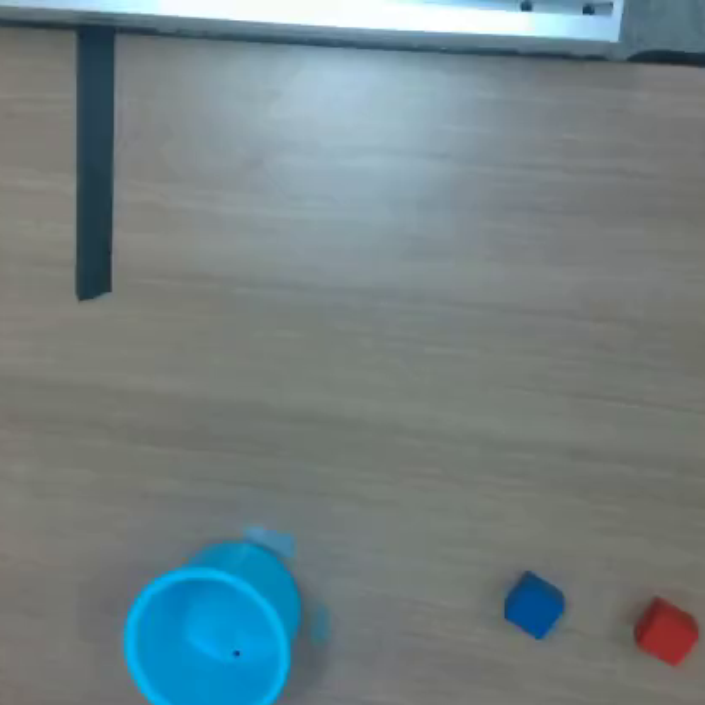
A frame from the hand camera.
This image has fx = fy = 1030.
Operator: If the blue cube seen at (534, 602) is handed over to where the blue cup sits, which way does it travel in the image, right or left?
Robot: left
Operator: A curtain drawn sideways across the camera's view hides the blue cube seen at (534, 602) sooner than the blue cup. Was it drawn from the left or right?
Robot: right
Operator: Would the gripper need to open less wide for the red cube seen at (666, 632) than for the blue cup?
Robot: yes
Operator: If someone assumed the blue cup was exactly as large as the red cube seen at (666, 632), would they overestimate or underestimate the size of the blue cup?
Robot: underestimate
